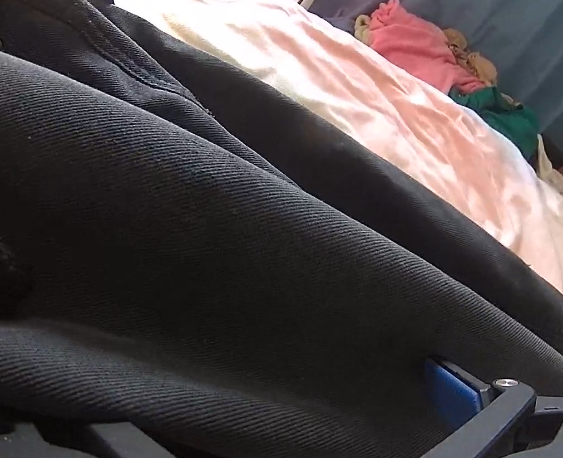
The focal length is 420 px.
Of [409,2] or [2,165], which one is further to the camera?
[409,2]

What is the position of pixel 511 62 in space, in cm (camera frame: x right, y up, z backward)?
(91.8, 70.0, -143.6)

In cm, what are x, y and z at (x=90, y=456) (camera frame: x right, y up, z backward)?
(-3.5, -4.0, -6.2)

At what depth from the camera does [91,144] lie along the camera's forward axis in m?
0.099

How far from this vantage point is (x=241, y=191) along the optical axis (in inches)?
4.43

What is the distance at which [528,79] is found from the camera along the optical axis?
1.454m

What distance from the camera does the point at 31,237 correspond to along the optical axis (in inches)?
3.74

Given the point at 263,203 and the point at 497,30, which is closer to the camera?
the point at 263,203

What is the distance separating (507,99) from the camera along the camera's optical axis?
118.5 cm

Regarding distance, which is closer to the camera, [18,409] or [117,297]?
[18,409]

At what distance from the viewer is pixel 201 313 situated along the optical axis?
10.9 centimetres

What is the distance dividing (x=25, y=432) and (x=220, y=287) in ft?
0.205

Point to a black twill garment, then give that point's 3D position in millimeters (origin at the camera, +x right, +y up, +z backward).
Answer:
(184, 217), at (-25, 3, -107)

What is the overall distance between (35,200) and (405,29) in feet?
4.515

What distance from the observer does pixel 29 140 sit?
92 mm

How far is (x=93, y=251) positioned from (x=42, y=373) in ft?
0.113

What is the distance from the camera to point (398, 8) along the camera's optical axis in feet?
4.061

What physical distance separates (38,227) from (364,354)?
0.328 feet
